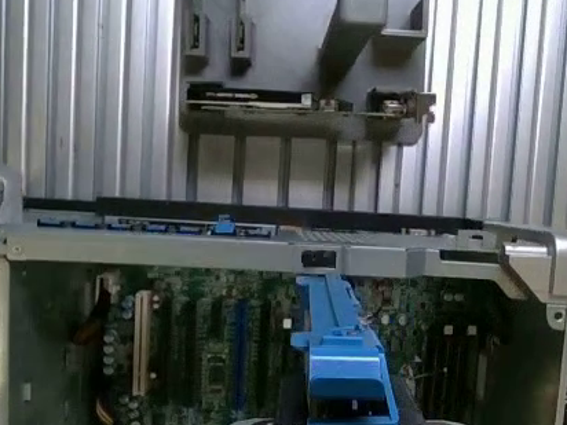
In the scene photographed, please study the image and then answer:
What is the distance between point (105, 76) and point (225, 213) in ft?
0.501

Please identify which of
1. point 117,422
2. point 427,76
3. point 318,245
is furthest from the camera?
point 427,76

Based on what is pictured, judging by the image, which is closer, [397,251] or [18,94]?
[397,251]

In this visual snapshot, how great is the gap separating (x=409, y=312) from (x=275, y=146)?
185mm

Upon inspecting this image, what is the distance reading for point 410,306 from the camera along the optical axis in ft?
1.523

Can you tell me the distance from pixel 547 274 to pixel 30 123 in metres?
0.411

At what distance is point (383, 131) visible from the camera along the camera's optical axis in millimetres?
463

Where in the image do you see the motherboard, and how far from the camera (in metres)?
(191, 345), 0.459 metres

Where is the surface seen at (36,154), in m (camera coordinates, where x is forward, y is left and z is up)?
(0.462, 0.207, 0.048)

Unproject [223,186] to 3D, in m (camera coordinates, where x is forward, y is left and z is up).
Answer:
(0.469, 0.051, 0.022)

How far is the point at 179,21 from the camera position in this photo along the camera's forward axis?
461mm

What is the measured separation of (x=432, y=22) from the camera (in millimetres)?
470

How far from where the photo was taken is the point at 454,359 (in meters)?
0.464

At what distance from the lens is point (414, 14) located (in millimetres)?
450

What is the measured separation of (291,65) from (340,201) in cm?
12.2

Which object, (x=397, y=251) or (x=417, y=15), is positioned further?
(x=417, y=15)

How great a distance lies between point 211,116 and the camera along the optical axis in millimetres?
433

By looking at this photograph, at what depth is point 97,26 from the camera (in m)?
0.461
